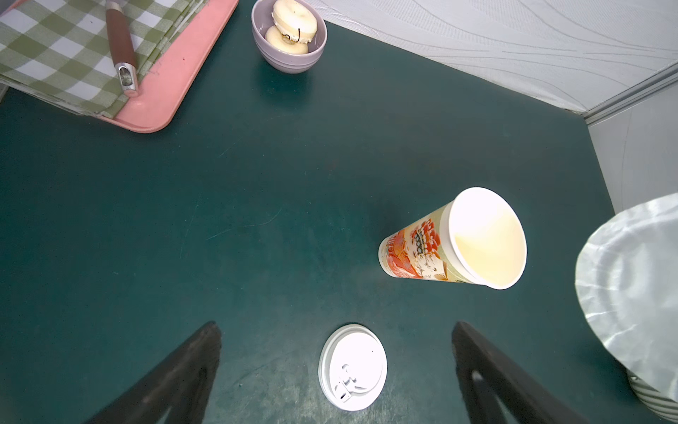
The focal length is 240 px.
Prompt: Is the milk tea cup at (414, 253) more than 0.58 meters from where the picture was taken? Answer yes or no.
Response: no

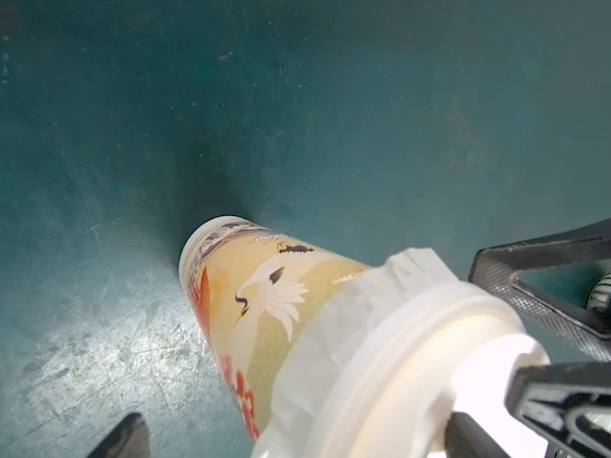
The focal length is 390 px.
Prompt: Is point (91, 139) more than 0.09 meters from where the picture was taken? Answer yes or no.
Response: yes

